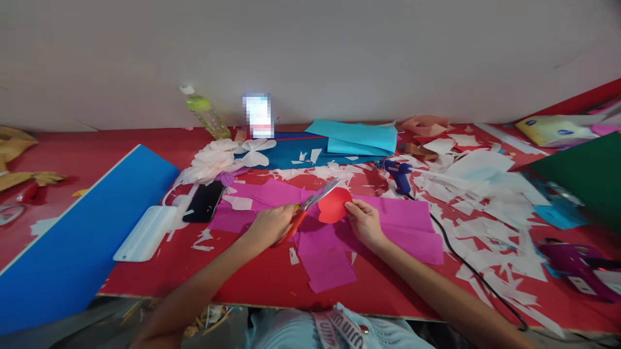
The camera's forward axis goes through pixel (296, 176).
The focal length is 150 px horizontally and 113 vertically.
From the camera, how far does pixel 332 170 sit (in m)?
0.43

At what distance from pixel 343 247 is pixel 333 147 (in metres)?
0.35

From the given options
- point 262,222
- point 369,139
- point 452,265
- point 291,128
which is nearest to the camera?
point 262,222

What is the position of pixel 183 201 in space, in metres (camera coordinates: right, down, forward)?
(-0.301, 0.090, 0.407)

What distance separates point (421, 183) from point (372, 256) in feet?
0.93

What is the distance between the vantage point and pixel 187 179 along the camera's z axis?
1.325 feet

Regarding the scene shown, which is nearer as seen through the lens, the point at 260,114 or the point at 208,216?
the point at 208,216

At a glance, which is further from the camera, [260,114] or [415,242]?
[260,114]

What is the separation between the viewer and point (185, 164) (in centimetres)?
50.8

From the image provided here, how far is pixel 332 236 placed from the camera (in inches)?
13.03

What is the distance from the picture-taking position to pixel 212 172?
42.3 centimetres

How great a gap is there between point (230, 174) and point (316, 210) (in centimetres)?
29.2

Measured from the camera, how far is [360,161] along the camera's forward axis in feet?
1.51

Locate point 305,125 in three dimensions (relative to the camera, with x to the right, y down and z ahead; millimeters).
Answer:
(33, -238, 536)

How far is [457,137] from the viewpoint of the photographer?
1.617 ft

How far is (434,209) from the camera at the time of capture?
0.36m

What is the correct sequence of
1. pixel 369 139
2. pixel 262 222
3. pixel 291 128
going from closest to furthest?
pixel 262 222
pixel 369 139
pixel 291 128

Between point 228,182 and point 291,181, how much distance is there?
181 mm

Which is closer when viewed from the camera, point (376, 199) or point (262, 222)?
point (262, 222)

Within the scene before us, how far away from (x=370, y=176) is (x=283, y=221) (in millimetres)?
300

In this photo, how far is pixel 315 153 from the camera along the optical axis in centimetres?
47.1

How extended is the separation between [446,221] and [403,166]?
19.3cm

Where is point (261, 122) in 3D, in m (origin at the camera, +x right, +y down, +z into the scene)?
(-0.113, -0.237, 0.504)
